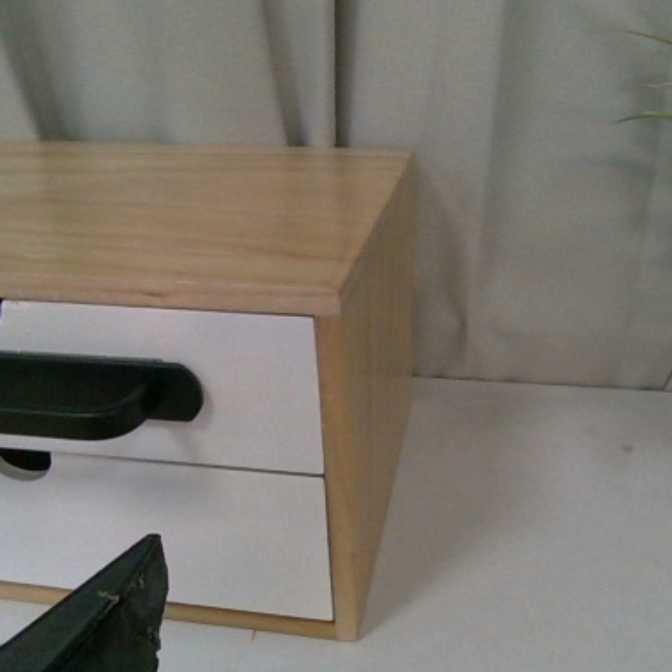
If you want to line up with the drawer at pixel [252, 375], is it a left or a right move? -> Left, I think.
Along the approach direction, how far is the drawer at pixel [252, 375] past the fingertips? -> The drawer at pixel [252, 375] is 19.1 centimeters ahead.
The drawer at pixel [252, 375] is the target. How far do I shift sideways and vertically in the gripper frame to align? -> Go 6.6 centimeters left and 7.6 centimeters down.
